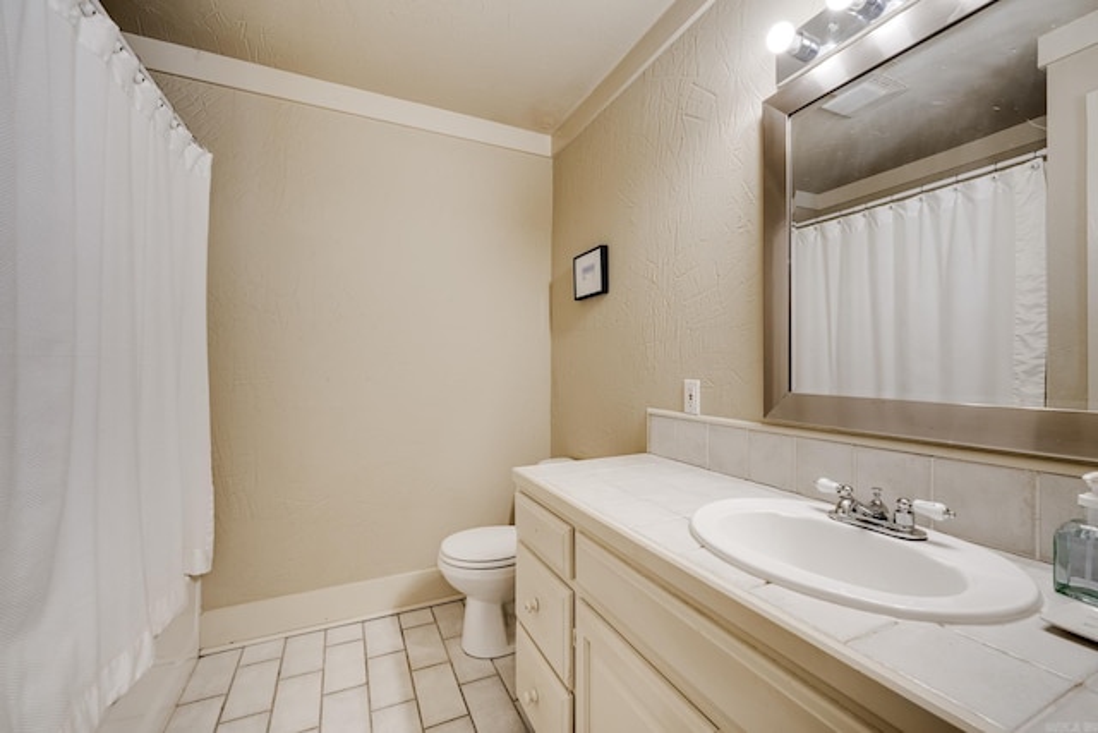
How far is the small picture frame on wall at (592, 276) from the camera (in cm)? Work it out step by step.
Endpoints: (591, 248), (591, 298)
Physical span ≈ 23.0 cm
Apparent span = 298 − 248 = 50 px
Focal length ≈ 440 px
Distance from the camera = focal length × physical span ÷ apparent span = 440 × 23.0 ÷ 50 = 202.4 cm
